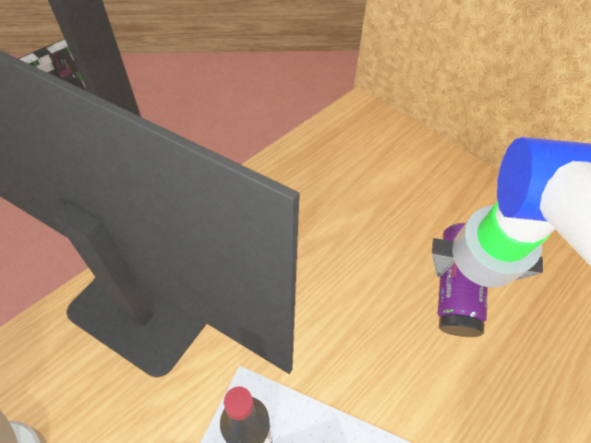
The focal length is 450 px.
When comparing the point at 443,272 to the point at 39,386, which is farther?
the point at 39,386

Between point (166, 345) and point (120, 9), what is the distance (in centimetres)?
240.2

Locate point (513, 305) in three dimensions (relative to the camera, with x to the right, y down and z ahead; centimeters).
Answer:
(38.4, 14.8, 79.7)

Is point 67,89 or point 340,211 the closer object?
point 67,89

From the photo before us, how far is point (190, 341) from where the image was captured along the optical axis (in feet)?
2.425

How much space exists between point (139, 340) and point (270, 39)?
2.367m

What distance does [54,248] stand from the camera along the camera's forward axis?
1.928m

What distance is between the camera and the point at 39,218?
712 millimetres

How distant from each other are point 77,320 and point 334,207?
511mm

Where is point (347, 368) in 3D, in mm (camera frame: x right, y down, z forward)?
(84, 236, 727)

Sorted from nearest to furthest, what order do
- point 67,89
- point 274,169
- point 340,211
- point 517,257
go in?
point 67,89 → point 517,257 → point 340,211 → point 274,169

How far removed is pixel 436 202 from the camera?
93.0cm

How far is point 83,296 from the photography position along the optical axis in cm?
78.2

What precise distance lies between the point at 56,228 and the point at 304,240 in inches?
16.60

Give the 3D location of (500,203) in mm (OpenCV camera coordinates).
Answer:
(191, -17, 424)

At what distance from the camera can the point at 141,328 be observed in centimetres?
75.0

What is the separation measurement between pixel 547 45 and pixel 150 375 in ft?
2.772

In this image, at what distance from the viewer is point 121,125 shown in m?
0.348

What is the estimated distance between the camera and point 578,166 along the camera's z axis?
0.355m

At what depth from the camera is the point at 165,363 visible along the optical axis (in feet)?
2.352

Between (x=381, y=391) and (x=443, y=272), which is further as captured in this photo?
(x=381, y=391)

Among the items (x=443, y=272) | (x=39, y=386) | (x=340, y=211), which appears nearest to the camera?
(x=443, y=272)

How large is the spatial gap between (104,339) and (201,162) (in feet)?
1.755
